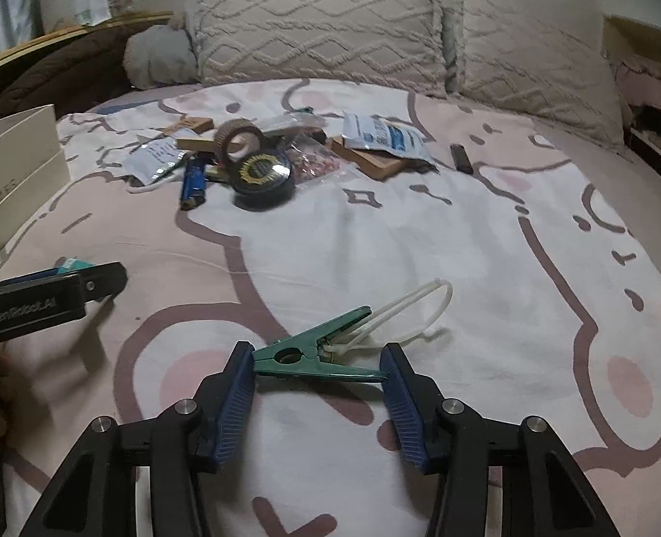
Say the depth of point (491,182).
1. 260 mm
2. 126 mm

1

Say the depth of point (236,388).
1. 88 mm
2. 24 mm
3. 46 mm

1

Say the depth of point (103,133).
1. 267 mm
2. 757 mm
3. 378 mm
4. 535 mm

3

